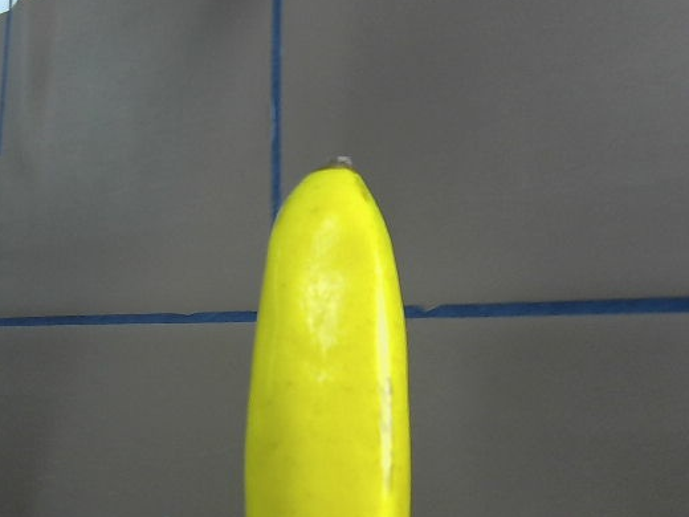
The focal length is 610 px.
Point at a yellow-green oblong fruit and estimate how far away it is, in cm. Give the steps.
Pixel: (327, 418)
Edge pixels: (252, 381), (407, 381)
Size in the image = 407 − 252 = 155 px
Actual size ≈ 3.3 cm
Distance from the camera = focal length × actual size ÷ size in the image = 610 × 3.3 ÷ 155 = 13.0 cm
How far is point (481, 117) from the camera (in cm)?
45.7
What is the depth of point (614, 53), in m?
0.417
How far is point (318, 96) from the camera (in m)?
0.533
